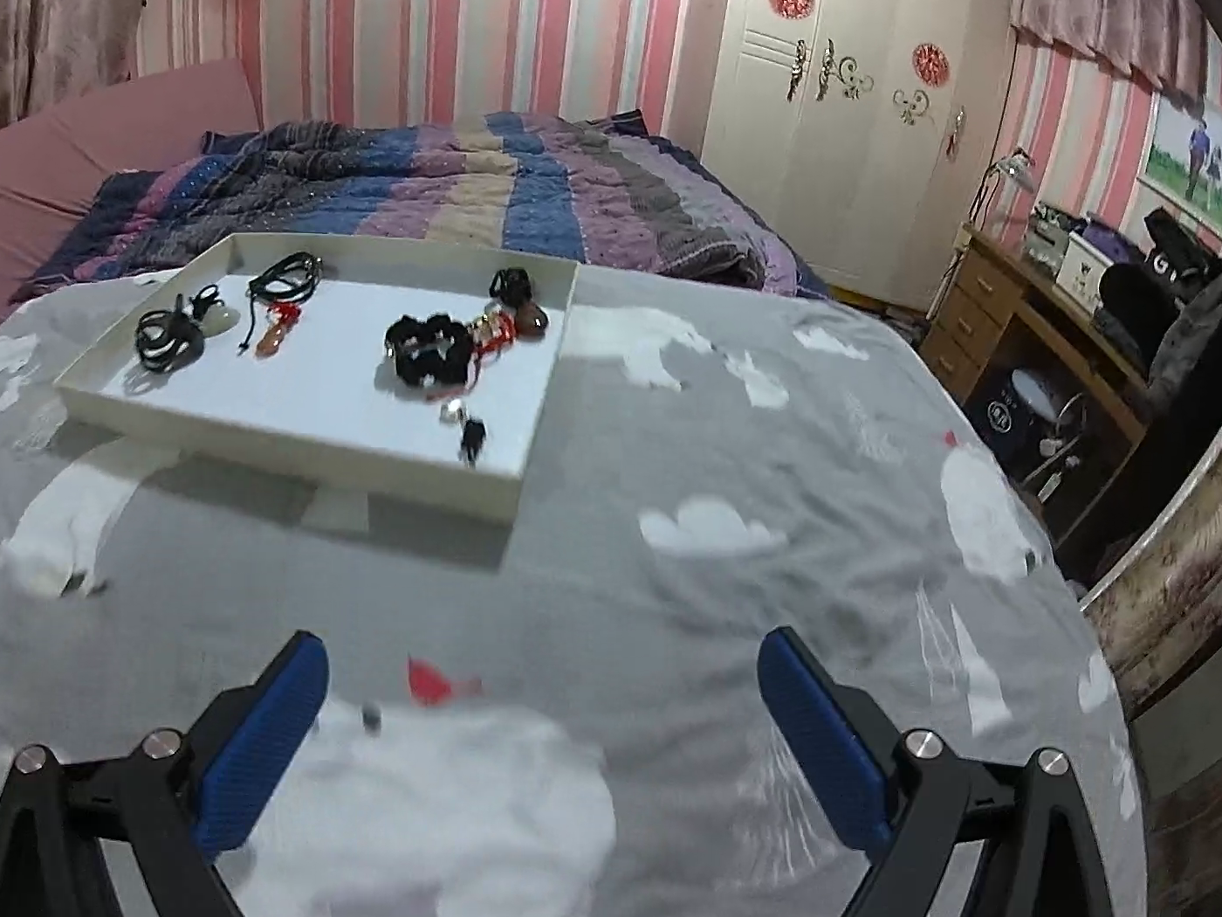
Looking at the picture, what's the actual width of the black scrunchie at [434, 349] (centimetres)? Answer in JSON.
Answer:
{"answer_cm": 5.3}
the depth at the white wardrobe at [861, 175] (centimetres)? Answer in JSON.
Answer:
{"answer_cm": 189.3}
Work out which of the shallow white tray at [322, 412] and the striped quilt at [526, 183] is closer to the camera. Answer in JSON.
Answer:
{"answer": "shallow white tray"}
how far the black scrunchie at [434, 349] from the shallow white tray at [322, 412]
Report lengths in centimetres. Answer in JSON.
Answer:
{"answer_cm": 7.8}
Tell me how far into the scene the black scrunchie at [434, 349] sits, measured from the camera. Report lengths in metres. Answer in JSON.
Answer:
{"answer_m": 0.321}
